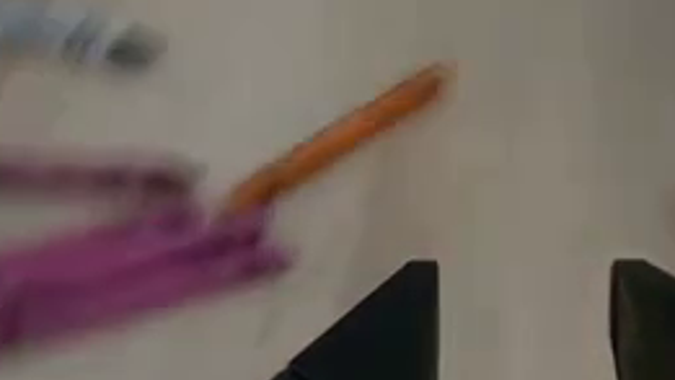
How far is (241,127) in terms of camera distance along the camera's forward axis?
10.17 inches

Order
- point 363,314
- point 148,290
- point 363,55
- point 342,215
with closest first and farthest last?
point 363,314 < point 148,290 < point 342,215 < point 363,55

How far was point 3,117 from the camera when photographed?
0.249m

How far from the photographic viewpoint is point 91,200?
9.45 inches

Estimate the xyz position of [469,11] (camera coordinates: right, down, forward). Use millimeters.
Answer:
(48, -64, 294)

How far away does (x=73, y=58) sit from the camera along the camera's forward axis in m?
0.261

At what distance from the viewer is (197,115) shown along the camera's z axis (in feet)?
0.848

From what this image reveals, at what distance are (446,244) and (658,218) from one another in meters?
0.075

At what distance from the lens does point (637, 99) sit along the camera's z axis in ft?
0.944

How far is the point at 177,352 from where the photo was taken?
0.738ft

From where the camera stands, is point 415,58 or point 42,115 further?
point 415,58

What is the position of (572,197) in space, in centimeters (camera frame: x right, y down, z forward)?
(7.7, 0.3, 26.5)

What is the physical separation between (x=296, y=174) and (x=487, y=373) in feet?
0.263

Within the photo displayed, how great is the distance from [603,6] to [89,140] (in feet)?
0.616

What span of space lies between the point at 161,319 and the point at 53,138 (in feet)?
0.203

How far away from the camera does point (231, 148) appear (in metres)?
0.255

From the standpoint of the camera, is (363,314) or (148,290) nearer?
(363,314)

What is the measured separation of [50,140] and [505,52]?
0.484ft

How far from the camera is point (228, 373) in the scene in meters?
0.225

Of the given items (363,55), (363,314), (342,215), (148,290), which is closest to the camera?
(363,314)

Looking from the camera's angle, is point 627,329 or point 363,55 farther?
point 363,55

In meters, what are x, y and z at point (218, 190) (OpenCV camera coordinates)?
(-0.033, 0.000, 0.248)

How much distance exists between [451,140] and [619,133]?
62 mm
